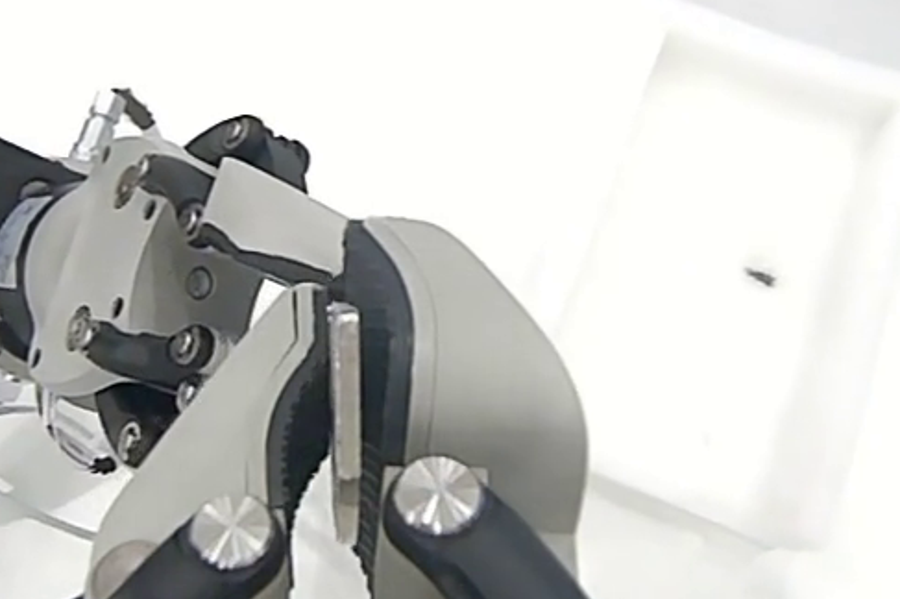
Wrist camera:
Operator: how far away is the object @ (339, 413) from the camera in this shot
Give it in millimeters. Roughly is fine.
Robot: 116
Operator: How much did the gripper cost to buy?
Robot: I can't tell the gripper's price from a photo.
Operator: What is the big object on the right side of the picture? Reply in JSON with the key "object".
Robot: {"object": "white tray"}
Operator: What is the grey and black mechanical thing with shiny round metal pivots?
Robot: A robot gripper
Operator: Would you mind estimating how wide the shallow white tray @ (778, 237) is? Give it in millimeters. Roughly is fine.
Robot: 165
Operator: If you measured the shallow white tray @ (778, 237) with a tape, what would you get along its longest side? Give it in millimeters. Roughly is fine.
Robot: 249
